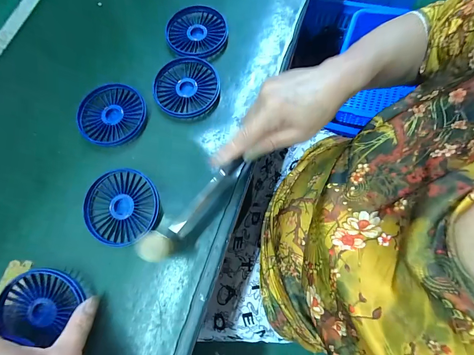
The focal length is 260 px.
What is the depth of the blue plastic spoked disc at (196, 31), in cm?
36.9
